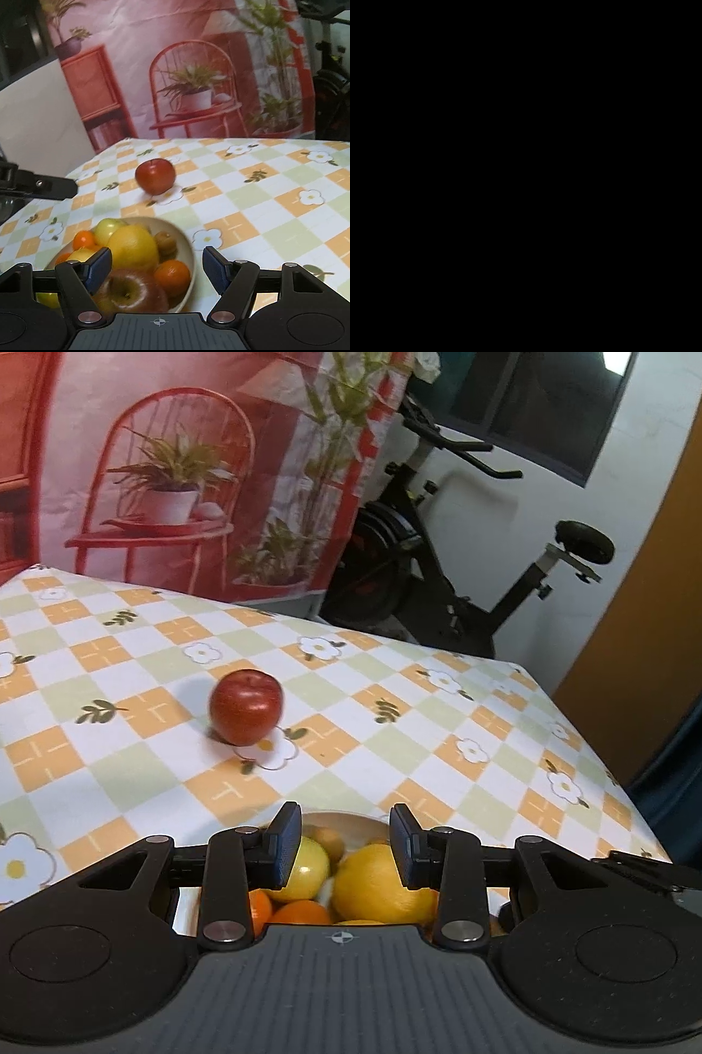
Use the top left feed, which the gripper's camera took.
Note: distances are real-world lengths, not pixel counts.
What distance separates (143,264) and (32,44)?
5.202 feet

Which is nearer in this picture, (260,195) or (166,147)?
(260,195)

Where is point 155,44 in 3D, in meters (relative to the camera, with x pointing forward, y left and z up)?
(0.877, 0.073, 0.574)

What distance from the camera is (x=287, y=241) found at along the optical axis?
0.231 m

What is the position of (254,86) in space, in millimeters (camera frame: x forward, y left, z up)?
(1036, -405, 452)

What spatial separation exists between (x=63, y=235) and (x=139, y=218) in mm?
167

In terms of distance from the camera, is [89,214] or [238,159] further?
[238,159]

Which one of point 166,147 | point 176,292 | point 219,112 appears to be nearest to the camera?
point 176,292

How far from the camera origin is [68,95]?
114.3 cm

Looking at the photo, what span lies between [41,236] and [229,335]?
16.84 inches

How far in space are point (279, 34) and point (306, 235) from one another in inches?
45.14

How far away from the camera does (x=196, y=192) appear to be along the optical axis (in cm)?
38.1

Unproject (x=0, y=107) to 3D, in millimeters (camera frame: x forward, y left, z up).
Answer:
(1060, 1060, 456)

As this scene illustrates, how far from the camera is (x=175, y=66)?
93.5 centimetres

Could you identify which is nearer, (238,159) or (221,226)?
(221,226)

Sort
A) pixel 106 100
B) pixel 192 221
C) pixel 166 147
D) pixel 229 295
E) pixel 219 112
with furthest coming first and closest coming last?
pixel 219 112, pixel 106 100, pixel 166 147, pixel 192 221, pixel 229 295

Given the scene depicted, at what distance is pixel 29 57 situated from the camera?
1.120 metres

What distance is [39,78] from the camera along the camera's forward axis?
106.7cm

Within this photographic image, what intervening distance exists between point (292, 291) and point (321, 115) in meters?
1.456

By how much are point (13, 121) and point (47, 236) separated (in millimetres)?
1152

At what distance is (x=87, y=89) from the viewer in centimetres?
88.9

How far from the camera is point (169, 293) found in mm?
189

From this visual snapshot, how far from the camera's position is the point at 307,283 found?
0.226ft
